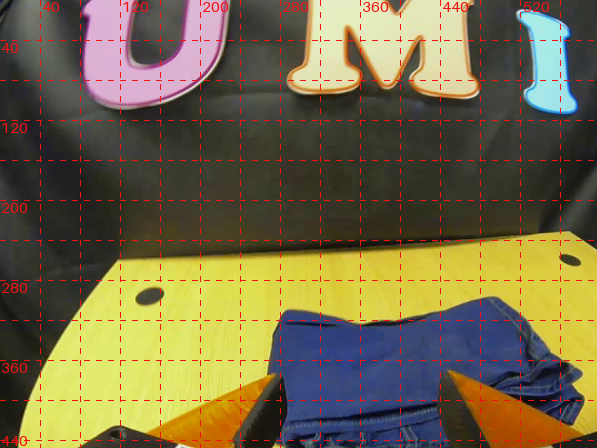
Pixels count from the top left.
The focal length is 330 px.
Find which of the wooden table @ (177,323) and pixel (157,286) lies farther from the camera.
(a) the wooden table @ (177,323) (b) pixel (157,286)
(b)
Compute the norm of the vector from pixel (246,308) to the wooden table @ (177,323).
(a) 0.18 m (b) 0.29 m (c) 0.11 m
(c)
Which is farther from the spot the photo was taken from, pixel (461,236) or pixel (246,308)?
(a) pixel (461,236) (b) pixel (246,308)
(a)
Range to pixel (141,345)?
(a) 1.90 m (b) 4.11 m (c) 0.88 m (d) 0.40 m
(d)
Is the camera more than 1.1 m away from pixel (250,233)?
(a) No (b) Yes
(a)
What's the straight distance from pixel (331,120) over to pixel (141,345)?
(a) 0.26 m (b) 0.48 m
(b)
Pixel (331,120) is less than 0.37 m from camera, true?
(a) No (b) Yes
(a)
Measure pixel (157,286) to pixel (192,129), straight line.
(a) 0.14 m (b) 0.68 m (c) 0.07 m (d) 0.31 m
(d)
